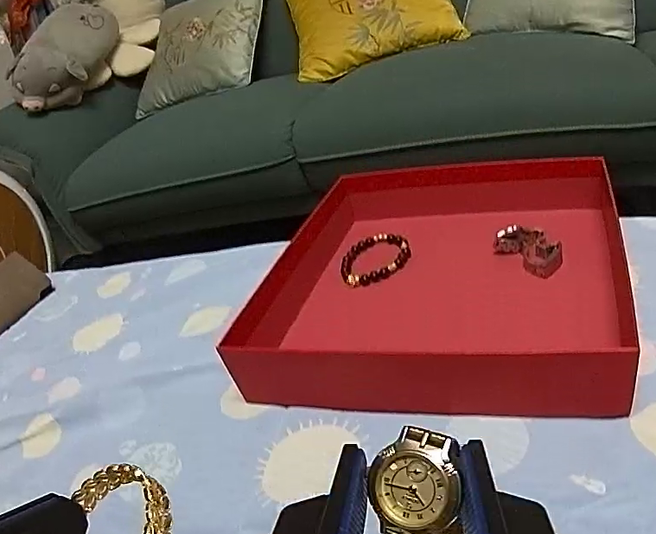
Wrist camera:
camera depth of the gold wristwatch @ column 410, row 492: 10.6 cm.
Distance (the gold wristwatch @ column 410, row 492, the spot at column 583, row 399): 17.8 cm.
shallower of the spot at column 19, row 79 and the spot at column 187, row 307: The spot at column 187, row 307.
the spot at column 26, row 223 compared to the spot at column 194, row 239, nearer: The spot at column 26, row 223.
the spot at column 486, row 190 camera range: 45.1 cm.
